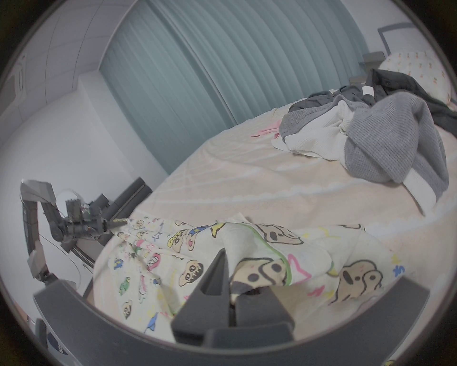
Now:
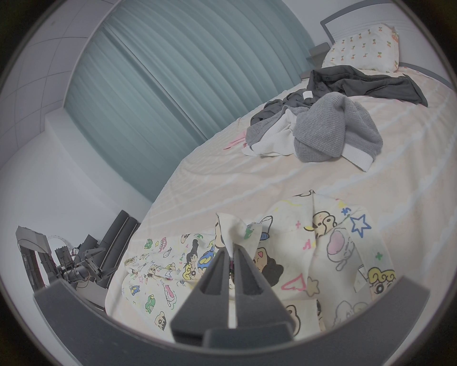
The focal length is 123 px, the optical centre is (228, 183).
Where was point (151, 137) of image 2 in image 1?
[180, 112]
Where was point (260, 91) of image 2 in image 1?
[303, 84]
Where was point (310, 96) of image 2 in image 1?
[371, 93]
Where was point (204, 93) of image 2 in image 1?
[243, 75]
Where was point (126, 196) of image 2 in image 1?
[146, 165]
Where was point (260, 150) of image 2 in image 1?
[296, 145]
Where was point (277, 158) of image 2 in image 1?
[315, 161]
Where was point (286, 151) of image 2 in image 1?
[330, 155]
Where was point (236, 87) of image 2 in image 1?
[279, 75]
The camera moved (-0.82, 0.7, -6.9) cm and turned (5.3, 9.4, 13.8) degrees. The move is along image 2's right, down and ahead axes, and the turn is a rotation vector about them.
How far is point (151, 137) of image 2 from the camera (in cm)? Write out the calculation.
Same point in image 1: (180, 112)
Lens distortion: too large to triangulate
Depth ≈ 141.1 cm
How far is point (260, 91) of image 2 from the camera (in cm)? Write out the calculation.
Same point in image 1: (303, 84)
Lens distortion: too large to triangulate
Depth ≈ 110.0 cm
